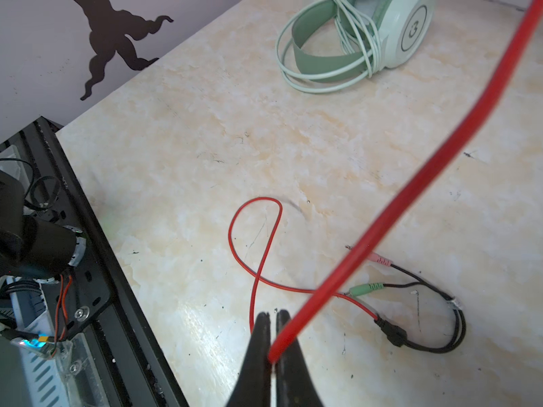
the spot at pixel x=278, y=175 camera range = 12 inches
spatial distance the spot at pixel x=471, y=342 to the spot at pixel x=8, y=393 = 19 inches
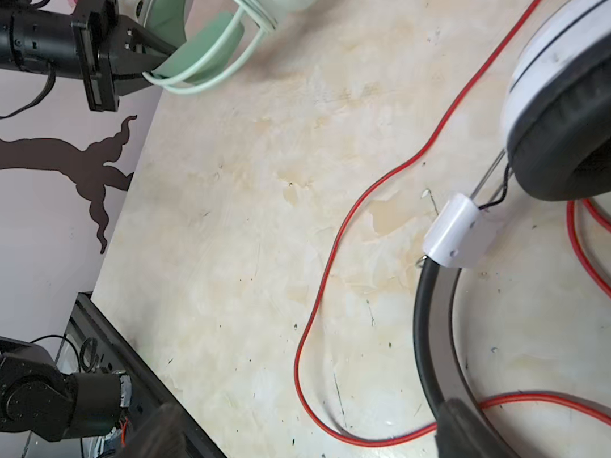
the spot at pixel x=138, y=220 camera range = 24 inches
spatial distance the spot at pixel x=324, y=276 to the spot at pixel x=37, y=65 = 13 inches
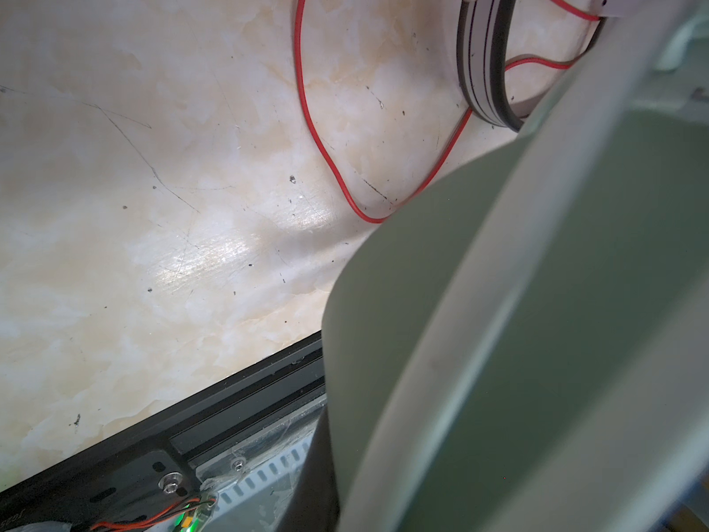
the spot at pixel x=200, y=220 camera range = 7 inches
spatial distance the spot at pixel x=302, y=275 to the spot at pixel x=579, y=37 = 12 inches
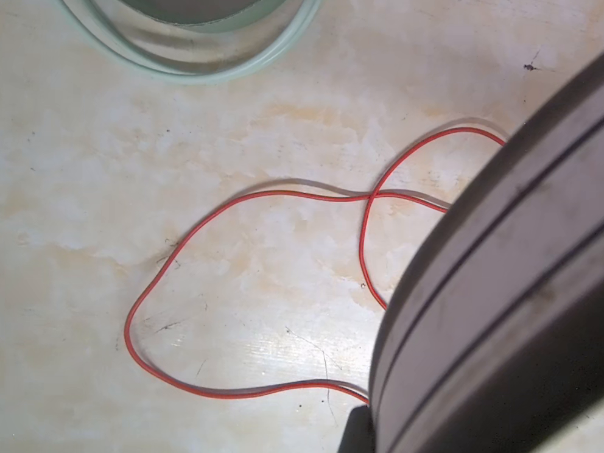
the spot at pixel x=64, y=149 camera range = 12 inches
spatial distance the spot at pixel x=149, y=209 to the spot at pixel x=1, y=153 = 4 inches
